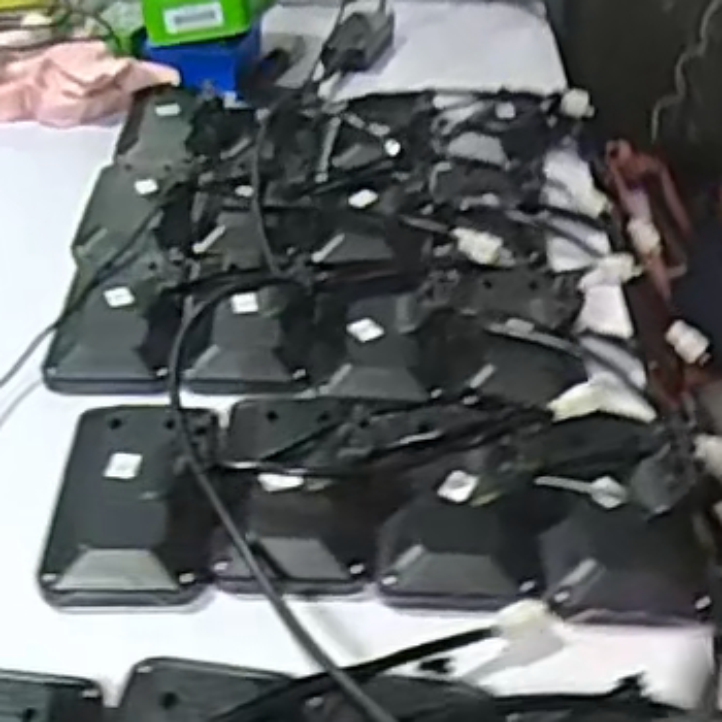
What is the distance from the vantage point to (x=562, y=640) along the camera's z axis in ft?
2.13

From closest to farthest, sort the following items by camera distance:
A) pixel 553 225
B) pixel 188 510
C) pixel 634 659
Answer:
pixel 634 659
pixel 188 510
pixel 553 225

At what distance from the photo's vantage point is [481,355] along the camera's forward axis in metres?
0.83

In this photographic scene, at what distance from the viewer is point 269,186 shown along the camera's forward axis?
99.5 cm

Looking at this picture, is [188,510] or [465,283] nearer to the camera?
[188,510]

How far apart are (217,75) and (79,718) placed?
0.80 m

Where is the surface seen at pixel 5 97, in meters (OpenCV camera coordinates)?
(-0.351, -0.259, 1.162)

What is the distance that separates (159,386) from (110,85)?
18.22 inches

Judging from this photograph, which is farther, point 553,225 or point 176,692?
point 553,225

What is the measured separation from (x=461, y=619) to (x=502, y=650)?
0.03 m

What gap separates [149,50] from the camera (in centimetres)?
122.8

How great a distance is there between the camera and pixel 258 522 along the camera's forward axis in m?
0.68

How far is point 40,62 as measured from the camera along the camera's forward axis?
116.7 centimetres

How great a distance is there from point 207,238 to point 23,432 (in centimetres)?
23.1

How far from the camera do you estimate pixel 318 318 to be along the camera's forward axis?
85.3 centimetres

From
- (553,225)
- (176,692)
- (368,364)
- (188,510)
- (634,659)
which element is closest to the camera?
(176,692)

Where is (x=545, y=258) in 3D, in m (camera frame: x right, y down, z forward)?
(0.146, -0.081, 0.949)

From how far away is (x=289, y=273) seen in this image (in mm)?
929

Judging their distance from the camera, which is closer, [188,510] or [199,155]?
[188,510]

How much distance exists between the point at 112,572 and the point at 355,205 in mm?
431

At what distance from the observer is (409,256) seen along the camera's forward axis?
0.93m

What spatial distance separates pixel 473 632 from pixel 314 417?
193 mm

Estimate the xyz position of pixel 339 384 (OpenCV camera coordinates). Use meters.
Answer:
(-0.015, 0.016, 0.808)
